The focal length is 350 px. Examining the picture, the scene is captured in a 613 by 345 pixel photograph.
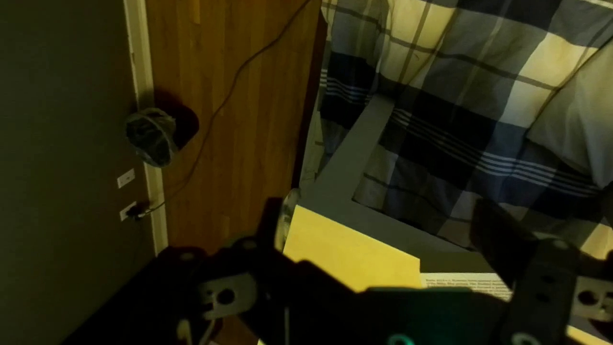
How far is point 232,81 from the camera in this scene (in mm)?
1695

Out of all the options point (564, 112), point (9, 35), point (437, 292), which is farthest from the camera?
point (9, 35)

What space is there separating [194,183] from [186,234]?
486mm

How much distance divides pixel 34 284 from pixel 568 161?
6.996 feet

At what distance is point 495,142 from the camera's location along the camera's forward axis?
0.657 meters

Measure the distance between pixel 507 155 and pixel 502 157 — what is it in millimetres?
11

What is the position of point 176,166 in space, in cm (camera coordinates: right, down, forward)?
(-80.4, -4.1, 212.5)

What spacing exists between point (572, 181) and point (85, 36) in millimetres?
1767

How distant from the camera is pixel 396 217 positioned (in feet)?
2.735

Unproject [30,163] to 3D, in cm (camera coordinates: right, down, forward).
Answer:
(-115.9, -4.2, 146.3)

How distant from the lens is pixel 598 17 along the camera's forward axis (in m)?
0.540

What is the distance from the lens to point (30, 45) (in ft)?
4.299

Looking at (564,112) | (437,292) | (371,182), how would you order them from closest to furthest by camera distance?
(437,292), (564,112), (371,182)

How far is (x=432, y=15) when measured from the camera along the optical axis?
625mm

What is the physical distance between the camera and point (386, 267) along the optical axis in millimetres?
401

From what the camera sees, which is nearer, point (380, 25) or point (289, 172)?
point (380, 25)

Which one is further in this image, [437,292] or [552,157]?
[552,157]

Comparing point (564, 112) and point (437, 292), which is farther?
point (564, 112)

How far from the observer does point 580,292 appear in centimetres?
11.4

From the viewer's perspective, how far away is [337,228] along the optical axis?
404 mm

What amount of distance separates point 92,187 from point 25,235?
34.9cm

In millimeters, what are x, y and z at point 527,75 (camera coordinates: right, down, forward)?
(369, -166, 596)

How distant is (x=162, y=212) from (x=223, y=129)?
2.912 ft
